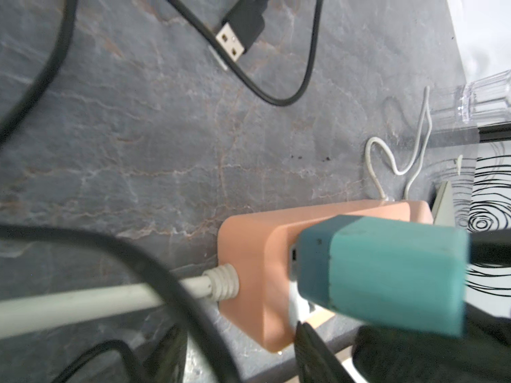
Query: Gripper-frame vertical error to the teal charger block at [379, 270]?
Result: Up by 4.2cm.
Query: At what distance from the camera does the small pink charger block at [257, 237] appear?
Result: 8.6cm.
Query: Is the small pink charger block at [257, 237] on the gripper's line, within 2cm?
Result: Nope.
Query: Is the teal charger block at [379, 270] left or right of the gripper, and by how much?
Result: Right by 4.1cm.
